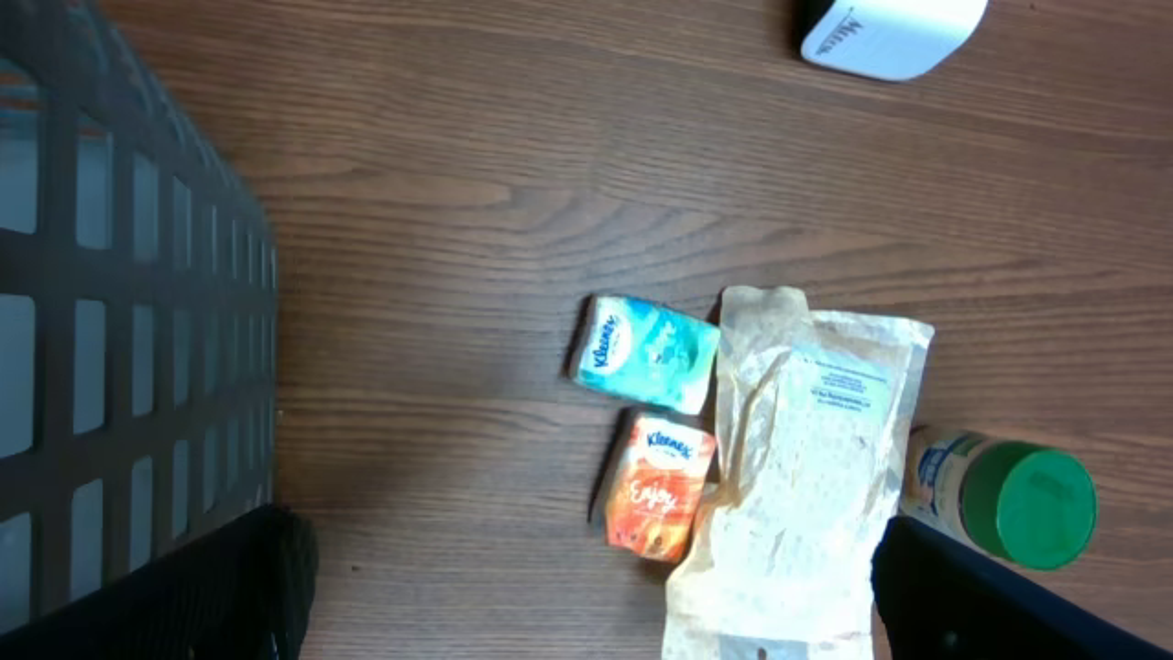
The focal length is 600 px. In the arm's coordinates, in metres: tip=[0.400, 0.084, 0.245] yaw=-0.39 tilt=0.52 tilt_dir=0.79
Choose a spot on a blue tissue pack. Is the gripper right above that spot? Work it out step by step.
Blue tissue pack: pixel (646, 351)
Spot straight below the gripper: (497, 398)
Gap right in the picture ≈ 0.079 m
Gap up in the picture ≈ 0.028 m
Picture right, in the arm's axes = (cos(yaw), sin(yaw)) = (cos(-0.39), sin(-0.39)) = (0.925, -0.380)
Picture up, in the arm's axes = (-sin(yaw), cos(yaw)) = (0.380, 0.925)
Move = gap right · picture right + gap up · picture up = 0.079 · (0.925, -0.380) + 0.028 · (0.380, 0.925) = (0.084, -0.004) m
Goal = tip + move = (0.400, 0.084) + (0.084, -0.004) = (0.484, 0.080) m
Distance to move = √(0.084² + (-0.004)²) = 0.084 m
Lined up (within 0.02 m)? 0.084 ≥ 0.02, so no
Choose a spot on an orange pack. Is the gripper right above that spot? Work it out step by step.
Orange pack: pixel (653, 486)
Spot straight below the gripper: (497, 398)
Gap right in the picture ≈ 0.085 m
Gap up in the picture ≈ -0.047 m
Picture right, in the arm's axes = (cos(yaw), sin(yaw)) = (cos(-0.39), sin(-0.39)) = (0.925, -0.380)
Picture up, in the arm's axes = (-sin(yaw), cos(yaw)) = (0.380, 0.925)
Move = gap right · picture right + gap up · picture up = 0.085 · (0.925, -0.380) + (-0.047) · (0.380, 0.925) = (0.061, -0.076) m
Goal = tip + move = (0.400, 0.084) + (0.061, -0.076) = (0.461, 0.008) m
Distance to move = √(0.061² + (-0.076)²) = 0.097 m
Lined up (within 0.02 m)? 0.097 ≥ 0.02, so no
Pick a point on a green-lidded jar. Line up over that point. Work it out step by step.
Green-lidded jar: pixel (999, 492)
Spot straight below the gripper: (497, 398)
Gap right in the picture ≈ 0.259 m
Gap up in the picture ≈ -0.045 m
Picture right, in the arm's axes = (cos(yaw), sin(yaw)) = (cos(-0.39), sin(-0.39)) = (0.925, -0.380)
Picture up, in the arm's axes = (-sin(yaw), cos(yaw)) = (0.380, 0.925)
Move = gap right · picture right + gap up · picture up = 0.259 · (0.925, -0.380) + (-0.045) · (0.380, 0.925) = (0.222, -0.140) m
Goal = tip + move = (0.400, 0.084) + (0.222, -0.140) = (0.622, -0.056) m
Distance to move = √(0.222² + (-0.140)²) = 0.262 m
Already lined up (within 0.02 m)? 0.262 ≥ 0.02, so no
